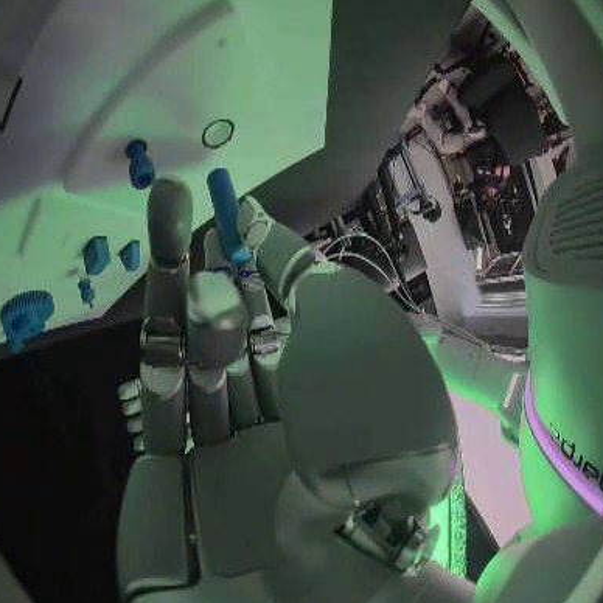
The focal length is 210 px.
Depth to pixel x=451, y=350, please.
15.3 inches
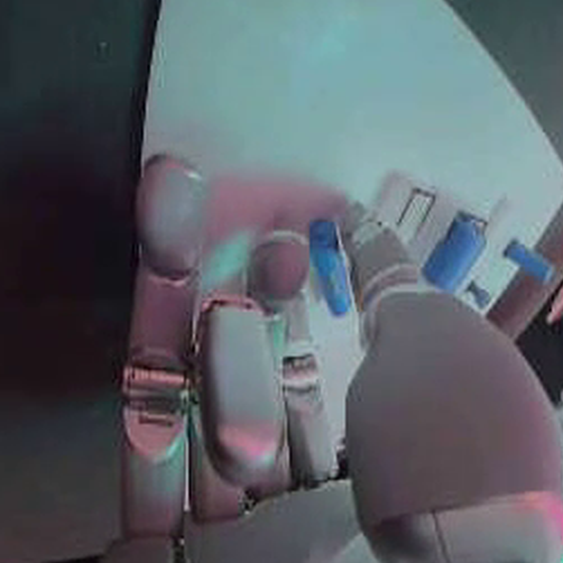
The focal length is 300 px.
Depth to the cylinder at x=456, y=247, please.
5.8 inches
